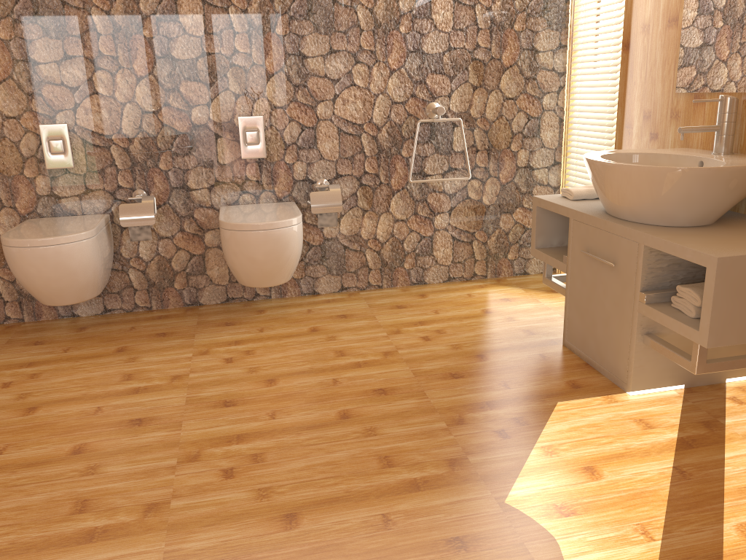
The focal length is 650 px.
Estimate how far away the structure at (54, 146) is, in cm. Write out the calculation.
Edge pixels: (53, 124), (60, 168)
True size ~ 20.4 cm
Apparent size = sqrt((60 - 53)**2 + (168 - 124)**2) = 45 px
Depth = focal length * true size / apparent size = 650 * 20.4 / 45 = 294.7 cm
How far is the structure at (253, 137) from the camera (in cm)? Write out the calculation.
Edge pixels: (250, 116), (254, 158)
True size ~ 20.4 cm
Apparent size = sqrt((254 - 250)**2 + (158 - 116)**2) = 42 px
Depth = focal length * true size / apparent size = 650 * 20.4 / 42 = 315.7 cm
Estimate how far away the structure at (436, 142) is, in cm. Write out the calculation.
Edge pixels: (435, 102), (435, 181)
True size ~ 40.2 cm
Apparent size = 181 - 102 = 79 px
Depth = focal length * true size / apparent size = 650 * 40.2 / 79 = 330.8 cm
